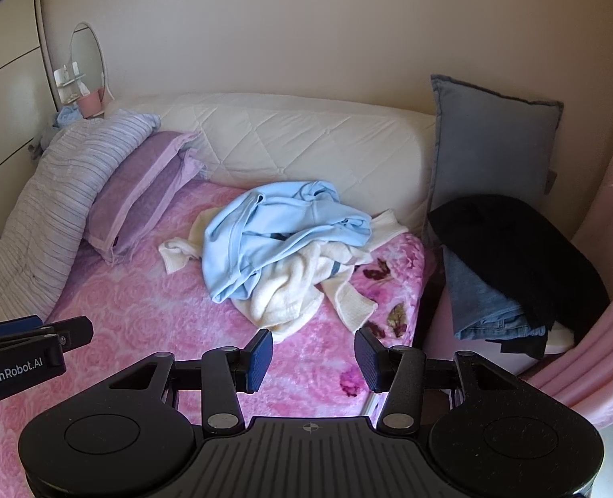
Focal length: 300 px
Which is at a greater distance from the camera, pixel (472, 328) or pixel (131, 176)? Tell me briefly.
Looks like pixel (131, 176).
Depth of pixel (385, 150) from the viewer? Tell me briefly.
About 69.4 centimetres from the camera.
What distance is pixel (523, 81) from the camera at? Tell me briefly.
53.8 centimetres from the camera.
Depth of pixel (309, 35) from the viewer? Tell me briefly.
Close to 71.3 centimetres.
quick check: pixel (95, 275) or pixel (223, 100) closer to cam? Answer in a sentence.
Pixel (95, 275) is the nearer one.
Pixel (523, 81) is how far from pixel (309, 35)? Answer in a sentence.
My estimate is 61.5 centimetres.
